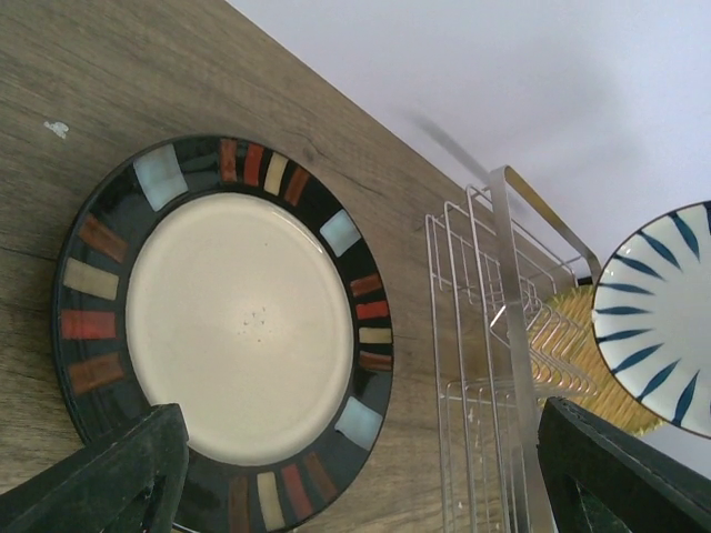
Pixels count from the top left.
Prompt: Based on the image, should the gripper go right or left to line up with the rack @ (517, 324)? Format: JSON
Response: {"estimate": "right"}

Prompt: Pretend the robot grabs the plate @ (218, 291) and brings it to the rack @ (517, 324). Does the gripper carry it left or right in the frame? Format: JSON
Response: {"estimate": "right"}

